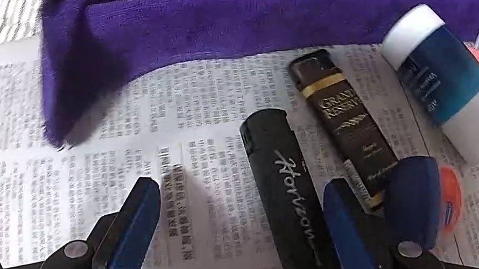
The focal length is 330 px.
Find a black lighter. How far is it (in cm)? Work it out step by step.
Position in the image: (294, 204)
Edges: (266, 215), (318, 198)
Size in the image = sqrt((318 - 266)^2 + (215 - 198)^2) = 55 px
Physical size ≈ 2.0 cm
Depth = focal length * physical size / size in the image = 330 * 2.0 / 55 = 12.0 cm
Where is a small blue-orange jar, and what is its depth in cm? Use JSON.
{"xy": [429, 194], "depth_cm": 10.0}
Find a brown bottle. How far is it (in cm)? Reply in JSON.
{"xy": [346, 118], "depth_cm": 13.6}
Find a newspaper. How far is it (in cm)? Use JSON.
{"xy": [191, 156], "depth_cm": 13.6}
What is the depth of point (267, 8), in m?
0.14
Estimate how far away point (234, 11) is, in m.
0.14
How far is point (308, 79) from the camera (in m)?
0.14
